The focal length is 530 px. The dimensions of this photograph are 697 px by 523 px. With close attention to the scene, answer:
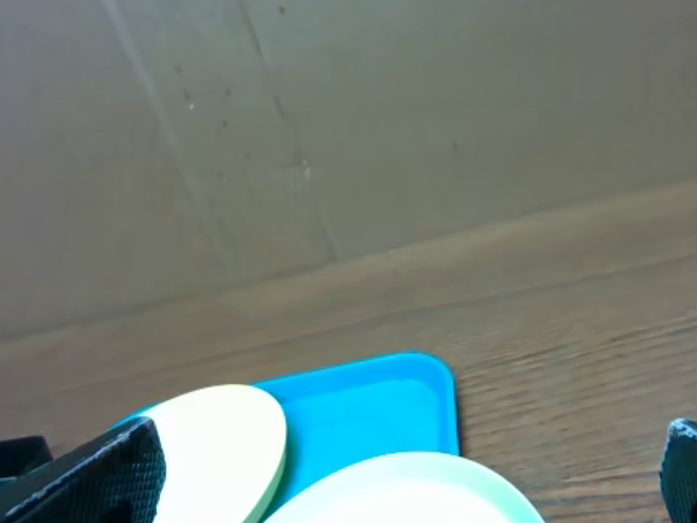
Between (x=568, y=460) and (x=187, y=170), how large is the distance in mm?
522

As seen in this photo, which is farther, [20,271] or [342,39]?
[20,271]

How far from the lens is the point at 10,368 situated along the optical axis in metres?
0.698

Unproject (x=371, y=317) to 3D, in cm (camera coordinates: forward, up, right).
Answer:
(51.8, -5.5, 2.4)

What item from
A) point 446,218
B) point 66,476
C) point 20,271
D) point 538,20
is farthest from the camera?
point 20,271

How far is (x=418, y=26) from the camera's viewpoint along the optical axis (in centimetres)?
52.7

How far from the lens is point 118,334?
2.238ft

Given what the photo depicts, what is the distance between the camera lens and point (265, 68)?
0.574 m

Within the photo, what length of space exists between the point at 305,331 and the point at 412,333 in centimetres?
11.9

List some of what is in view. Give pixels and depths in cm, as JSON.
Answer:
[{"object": "light plate", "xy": [415, 512], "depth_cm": 28.3}, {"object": "back plate", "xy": [213, 452], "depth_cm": 40.7}]

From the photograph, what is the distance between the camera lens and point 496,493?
0.824 ft

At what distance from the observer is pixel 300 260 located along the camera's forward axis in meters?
0.670

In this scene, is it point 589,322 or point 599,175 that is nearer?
point 589,322

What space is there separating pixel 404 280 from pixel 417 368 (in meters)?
0.175

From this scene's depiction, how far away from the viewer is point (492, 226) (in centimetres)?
60.4

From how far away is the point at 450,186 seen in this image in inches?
23.38

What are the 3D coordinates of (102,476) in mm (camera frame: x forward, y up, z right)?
(82, -32, -36)

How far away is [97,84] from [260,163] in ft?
0.646
